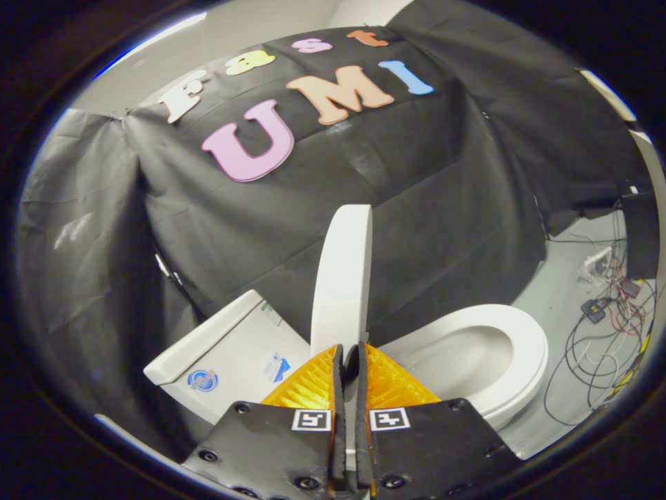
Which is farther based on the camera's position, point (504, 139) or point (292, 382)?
point (504, 139)

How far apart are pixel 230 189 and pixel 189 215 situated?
0.580 ft

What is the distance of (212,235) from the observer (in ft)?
2.164

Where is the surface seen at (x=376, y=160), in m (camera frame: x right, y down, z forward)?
(0.136, -0.342, 0.687)

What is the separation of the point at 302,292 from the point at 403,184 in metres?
0.516

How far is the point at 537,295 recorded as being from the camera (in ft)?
1.957

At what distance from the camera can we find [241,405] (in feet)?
0.204

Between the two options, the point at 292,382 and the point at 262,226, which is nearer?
the point at 292,382

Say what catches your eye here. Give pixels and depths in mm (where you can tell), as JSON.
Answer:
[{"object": "white oval seat", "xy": [515, 353]}, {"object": "white cistern", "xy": [230, 351], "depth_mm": 332}, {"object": "grey floor", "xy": [563, 291]}, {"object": "white plastic toilet lid", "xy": [342, 277]}]

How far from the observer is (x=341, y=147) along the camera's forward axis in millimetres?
673

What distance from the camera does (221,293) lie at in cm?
65.2

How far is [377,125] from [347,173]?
0.244 m

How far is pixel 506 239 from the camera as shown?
73.6 cm

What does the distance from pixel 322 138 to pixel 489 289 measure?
89.2cm

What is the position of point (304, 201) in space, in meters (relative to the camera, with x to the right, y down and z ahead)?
(-0.090, -0.173, 0.684)

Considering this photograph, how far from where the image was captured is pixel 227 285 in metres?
0.658

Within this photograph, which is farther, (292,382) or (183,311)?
(183,311)

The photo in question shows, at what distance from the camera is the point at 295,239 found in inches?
26.99
